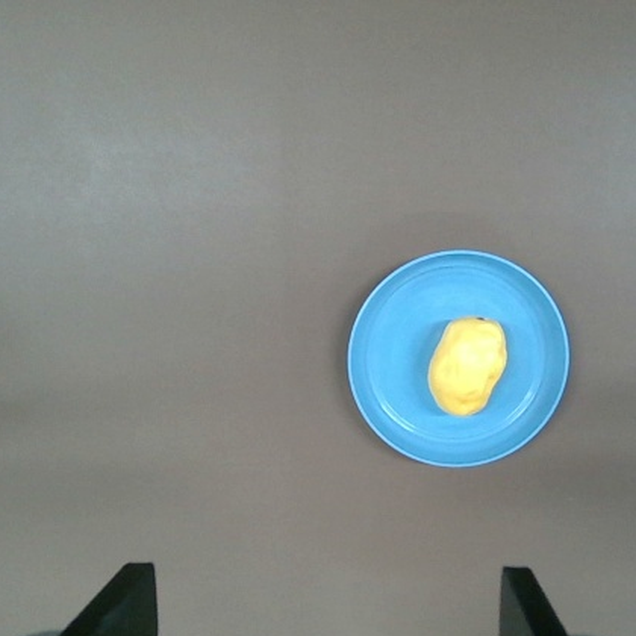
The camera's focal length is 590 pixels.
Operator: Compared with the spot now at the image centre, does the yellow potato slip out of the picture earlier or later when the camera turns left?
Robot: Earlier.
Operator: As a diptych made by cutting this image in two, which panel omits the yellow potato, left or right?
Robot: Left.
